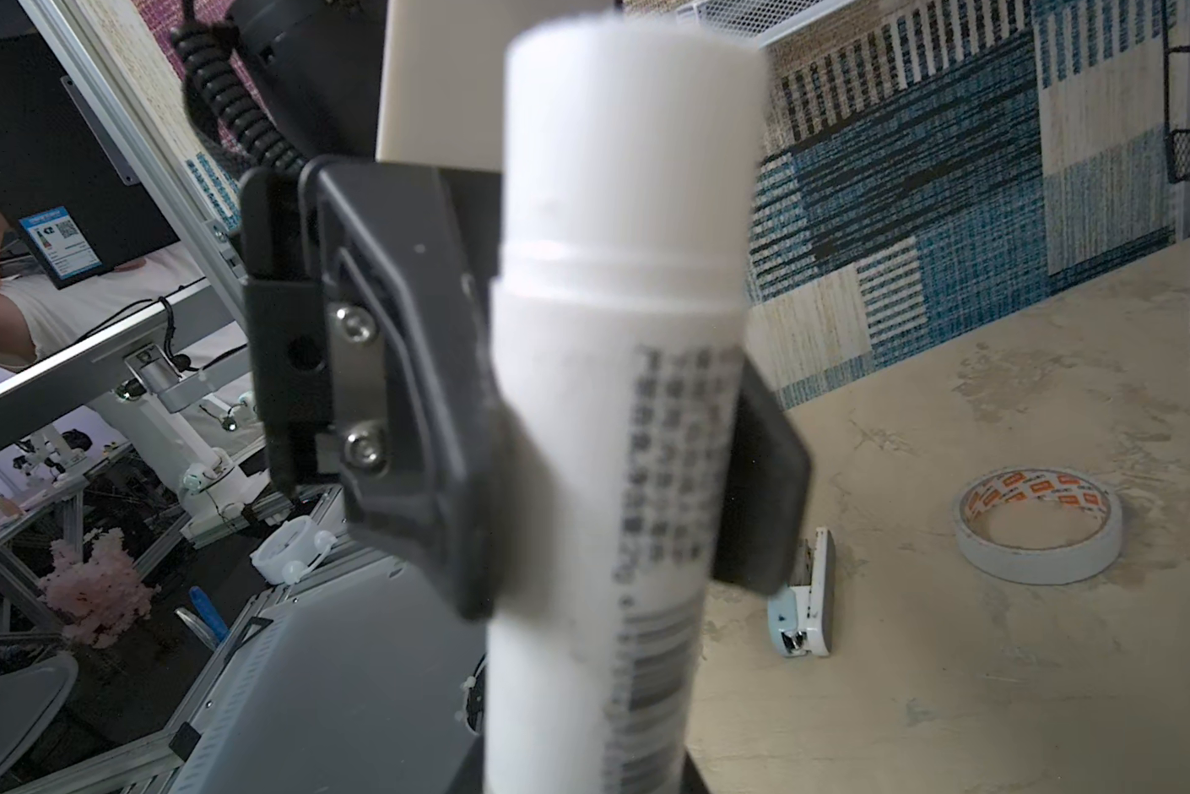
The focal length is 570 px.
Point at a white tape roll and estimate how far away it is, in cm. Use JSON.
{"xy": [1066, 564], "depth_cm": 35.9}
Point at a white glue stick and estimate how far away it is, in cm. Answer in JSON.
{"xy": [632, 96], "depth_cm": 4.4}
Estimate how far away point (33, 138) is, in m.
0.64
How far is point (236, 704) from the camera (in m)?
0.66
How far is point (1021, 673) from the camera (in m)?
0.33
